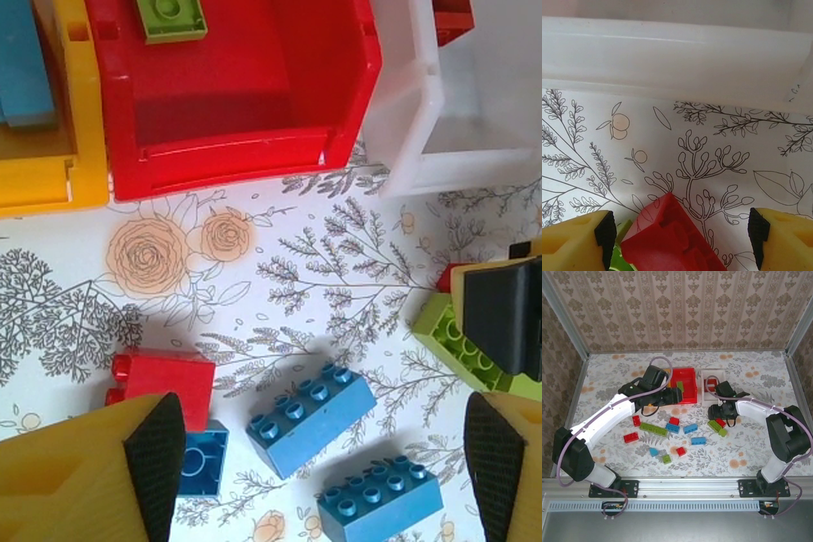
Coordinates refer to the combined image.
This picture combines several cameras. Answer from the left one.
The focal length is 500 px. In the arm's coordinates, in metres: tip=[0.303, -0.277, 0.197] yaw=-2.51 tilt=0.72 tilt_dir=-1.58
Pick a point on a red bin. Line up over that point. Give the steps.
Red bin: pixel (227, 142)
Spot straight below the gripper: (157, 336)
Error right in the picture ≈ 0.021 m
Error up in the picture ≈ 0.090 m
Picture right, in the arm's axes = (cos(yaw), sin(yaw)) = (cos(-2.51), sin(-2.51)) = (-0.807, -0.590)
Picture up, in the arm's axes = (-sin(yaw), cos(yaw)) = (0.590, -0.807)
Move = error right · picture right + error up · picture up = 0.021 · (-0.807, -0.590) + 0.090 · (0.590, -0.807) = (0.036, -0.085) m
Target = tip + move = (0.303, -0.277) + (0.036, -0.085) = (0.339, -0.362) m
Distance to move = √(0.036² + (-0.085)²) = 0.092 m
Already lined up (within 0.02 m)? 0.092 ≥ 0.02, so no
